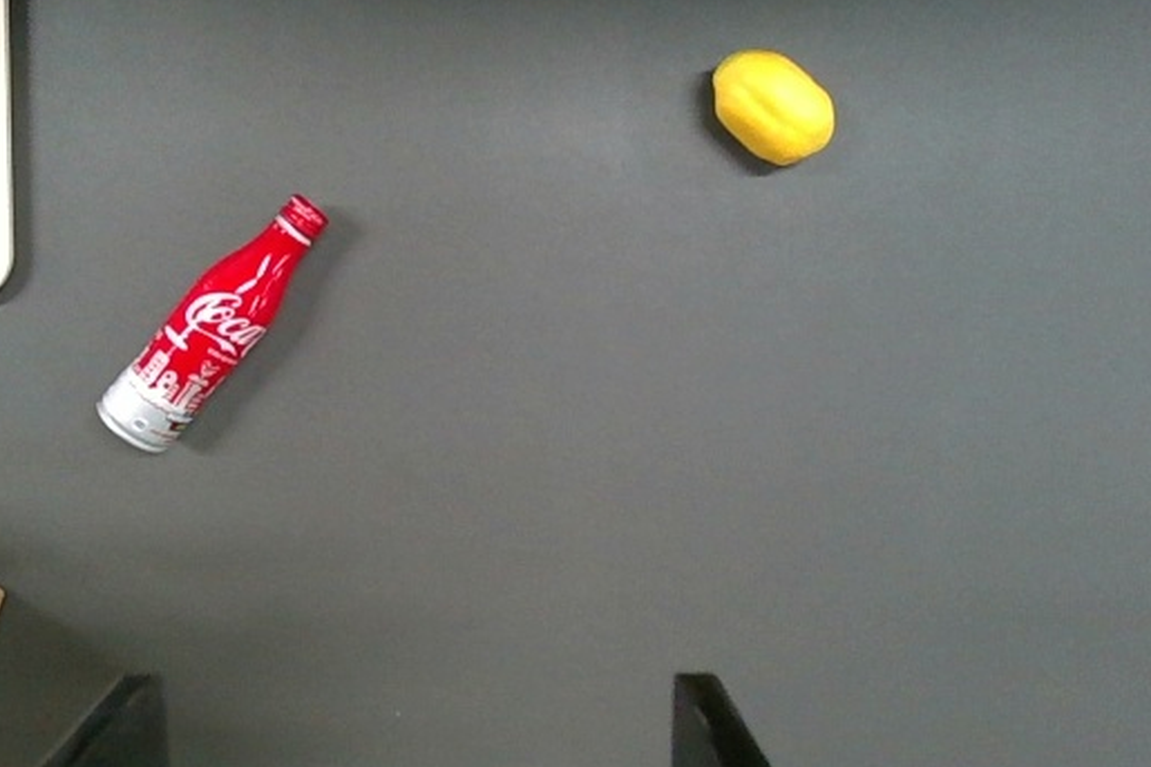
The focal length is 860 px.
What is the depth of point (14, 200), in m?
0.56
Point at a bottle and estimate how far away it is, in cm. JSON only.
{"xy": [226, 309], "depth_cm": 52.2}
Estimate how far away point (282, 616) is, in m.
0.60
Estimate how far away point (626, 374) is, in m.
0.58
